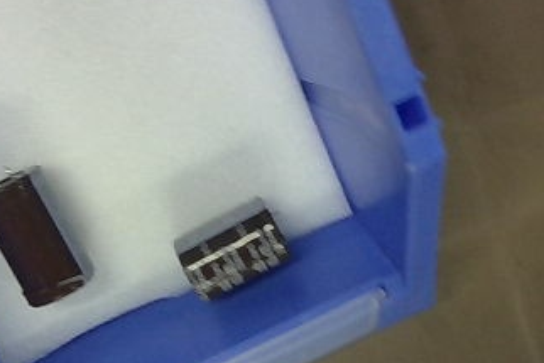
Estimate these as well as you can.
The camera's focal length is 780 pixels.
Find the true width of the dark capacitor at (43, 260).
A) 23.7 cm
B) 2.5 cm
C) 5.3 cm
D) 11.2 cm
B
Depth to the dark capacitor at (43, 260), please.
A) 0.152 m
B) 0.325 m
B
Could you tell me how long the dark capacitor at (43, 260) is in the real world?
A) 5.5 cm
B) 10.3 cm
A
